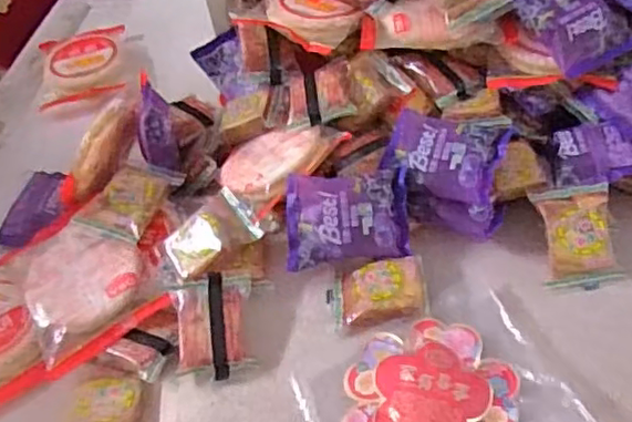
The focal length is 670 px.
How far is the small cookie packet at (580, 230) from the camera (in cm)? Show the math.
Endpoints: (569, 187), (586, 287)
Actual span ≈ 6.7 cm
Span in pixels = √((586 − 569)² + (287 − 187)²) = 101 px
Distance from the camera = focal length × actual span / span in pixels = 670 × 6.7 / 101 = 44.4 cm
